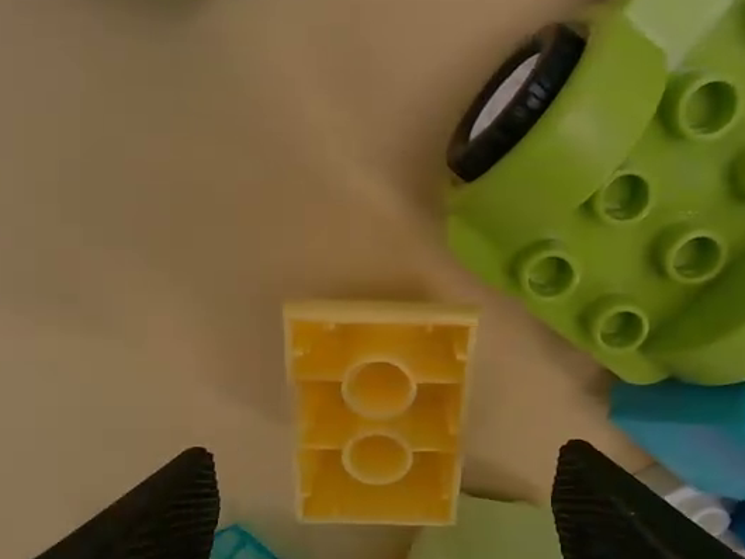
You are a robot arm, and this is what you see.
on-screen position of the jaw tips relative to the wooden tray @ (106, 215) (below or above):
below
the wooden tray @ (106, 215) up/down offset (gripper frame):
up 4 centimeters
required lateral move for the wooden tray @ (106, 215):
left
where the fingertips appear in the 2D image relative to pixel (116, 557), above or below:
above
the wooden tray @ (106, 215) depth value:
11 centimeters
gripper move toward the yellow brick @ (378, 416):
left 0 centimeters; up 1 centimeter; forward 1 centimeter
